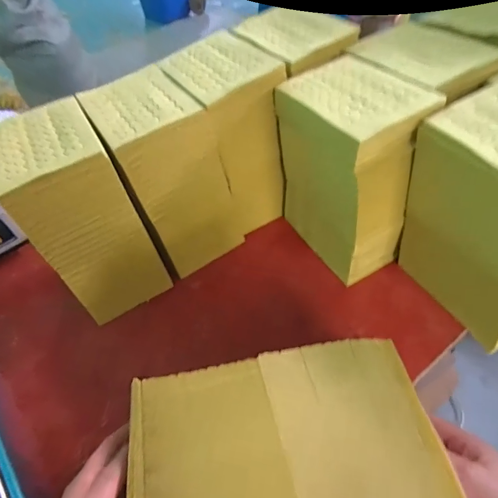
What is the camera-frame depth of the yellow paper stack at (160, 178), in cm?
56.7
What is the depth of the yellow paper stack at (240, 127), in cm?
57.5
